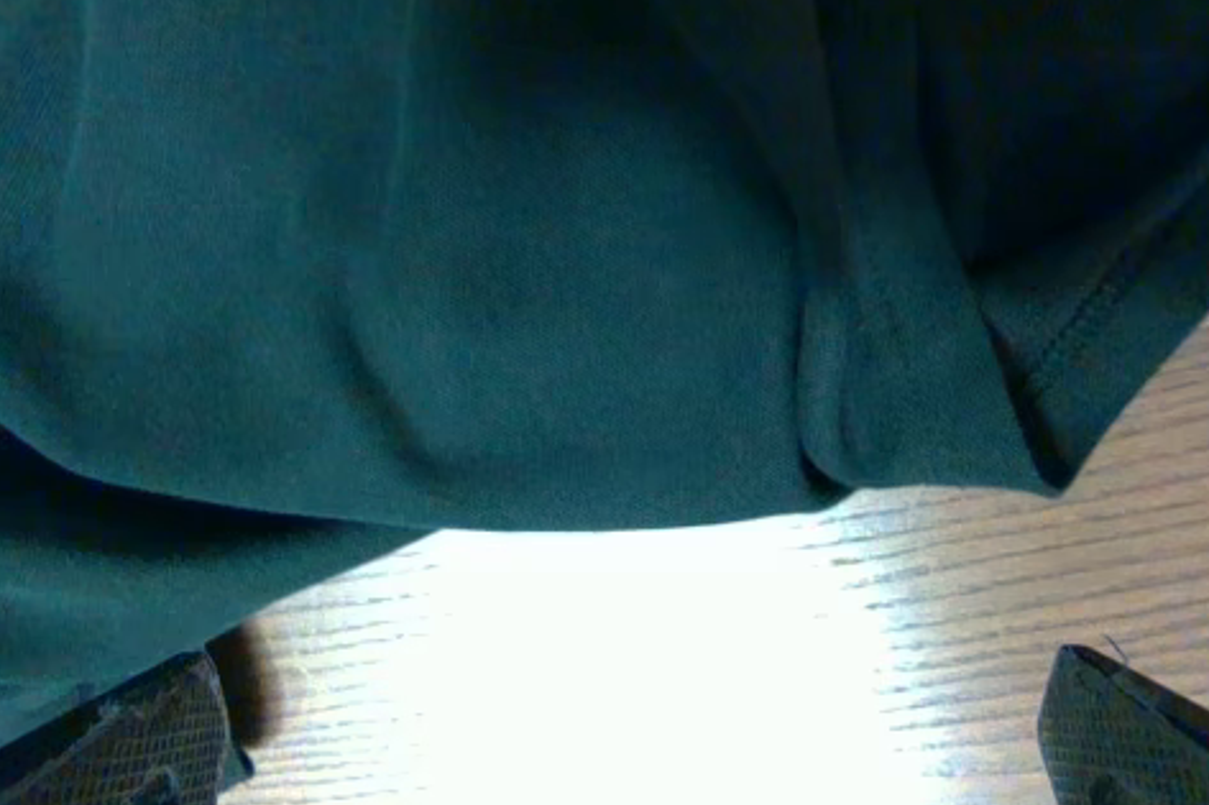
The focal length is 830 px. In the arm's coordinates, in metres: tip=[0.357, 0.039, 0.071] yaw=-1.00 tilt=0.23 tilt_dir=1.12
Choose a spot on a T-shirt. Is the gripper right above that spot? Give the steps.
T-shirt: at (341, 256)
Spot straight below the gripper: (672, 502)
Offset right in the image ≈ -0.067 m
Offset up in the image ≈ 0.048 m
Image right, in the arm's axes = (cos(yaw), sin(yaw)) = (cos(-1.00), sin(-1.00)) = (0.540, -0.841)
Image up, in the arm's axes = (-sin(yaw), cos(yaw)) = (0.841, 0.540)
Move = offset right × image right + offset up × image up = -0.067 × (0.540, -0.841) + 0.048 × (0.841, 0.540) = (0.004, 0.082) m
Goal = tip + move = (0.357, 0.039) + (0.004, 0.082) = (0.361, 0.121) m
Distance to move = √(0.004² + 0.082²) = 0.082 m
Lined up (within 0.02 m)? 0.082 ≥ 0.02, so no
